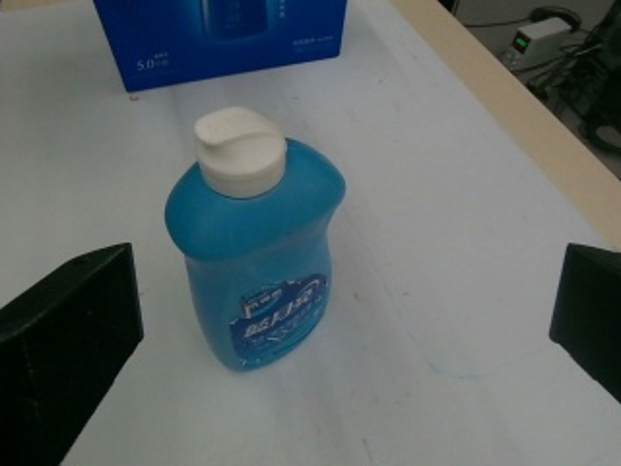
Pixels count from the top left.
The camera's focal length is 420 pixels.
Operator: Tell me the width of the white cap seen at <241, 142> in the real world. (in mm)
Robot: Approximately 30 mm.
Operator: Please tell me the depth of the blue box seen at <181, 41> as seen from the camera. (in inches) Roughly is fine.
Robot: The camera is 17 in from the blue box seen at <181, 41>.
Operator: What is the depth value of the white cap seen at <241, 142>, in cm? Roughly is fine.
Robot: Estimated at 15 cm.
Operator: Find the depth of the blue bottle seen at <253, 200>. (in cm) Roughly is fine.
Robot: 16 cm from the camera.
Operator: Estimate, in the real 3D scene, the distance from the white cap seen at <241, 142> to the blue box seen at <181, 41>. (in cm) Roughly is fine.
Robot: About 34 cm, straight-line.
